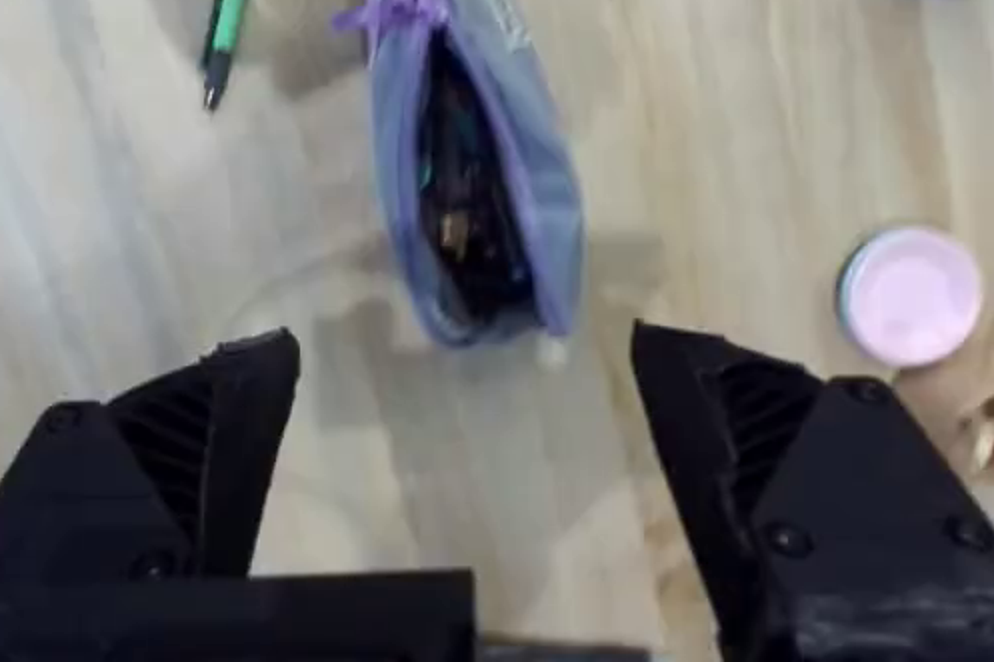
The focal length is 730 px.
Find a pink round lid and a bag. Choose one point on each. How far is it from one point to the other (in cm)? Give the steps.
Pink round lid: at (913, 293), depth ≈ 43.1 cm
Bag: at (473, 143), depth ≈ 37.9 cm
Gap in the image plane ≈ 27.2 cm
Depth gap = 43.1 − 37.9 = 5.2 cm
Total distance = √(gap in the image plane² + depth gap²) = √(27.2² + 5.2²) = 27.7 cm
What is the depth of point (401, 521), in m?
0.440
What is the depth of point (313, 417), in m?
0.429
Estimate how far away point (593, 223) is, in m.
0.425
